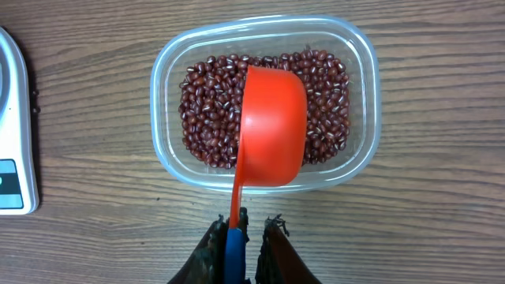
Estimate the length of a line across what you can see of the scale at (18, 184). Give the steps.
True size: about 17.9 cm
Edge pixels: (19, 49), (19, 214)
Size in pixels = 214 - 49 = 165 px
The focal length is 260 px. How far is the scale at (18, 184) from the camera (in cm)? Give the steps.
Depth = focal length * true size / size in pixels = 260 * 17.9 / 165 = 28.2 cm
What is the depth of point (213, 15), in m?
0.255
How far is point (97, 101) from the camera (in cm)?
27.6
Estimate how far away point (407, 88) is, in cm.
22.8
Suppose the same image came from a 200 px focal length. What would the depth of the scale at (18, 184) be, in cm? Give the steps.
Depth = focal length * true size / size in pixels = 200 * 17.9 / 165 = 21.7 cm
